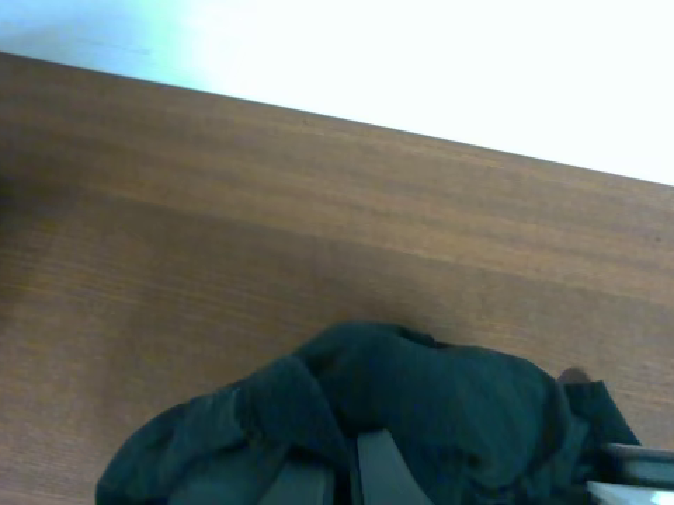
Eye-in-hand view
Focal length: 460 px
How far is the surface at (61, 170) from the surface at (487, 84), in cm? 41.9 cm
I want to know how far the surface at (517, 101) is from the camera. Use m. 0.435 m
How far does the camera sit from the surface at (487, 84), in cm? 42.5 cm
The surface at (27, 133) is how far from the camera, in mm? 464 mm
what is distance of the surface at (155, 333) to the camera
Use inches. 15.0 in
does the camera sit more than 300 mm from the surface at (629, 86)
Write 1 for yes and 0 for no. 1
